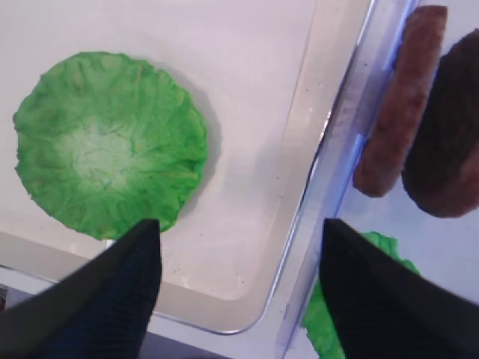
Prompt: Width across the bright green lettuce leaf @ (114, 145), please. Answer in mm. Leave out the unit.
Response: 116

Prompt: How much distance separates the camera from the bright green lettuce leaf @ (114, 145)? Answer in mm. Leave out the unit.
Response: 230

